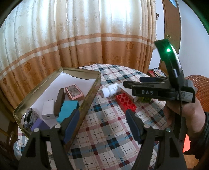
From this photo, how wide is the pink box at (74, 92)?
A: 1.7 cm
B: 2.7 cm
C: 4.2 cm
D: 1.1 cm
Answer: C
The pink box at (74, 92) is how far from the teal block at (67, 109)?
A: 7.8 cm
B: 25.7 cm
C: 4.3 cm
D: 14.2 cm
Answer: A
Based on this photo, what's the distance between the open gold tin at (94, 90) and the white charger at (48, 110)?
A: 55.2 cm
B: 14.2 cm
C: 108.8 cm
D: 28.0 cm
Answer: B
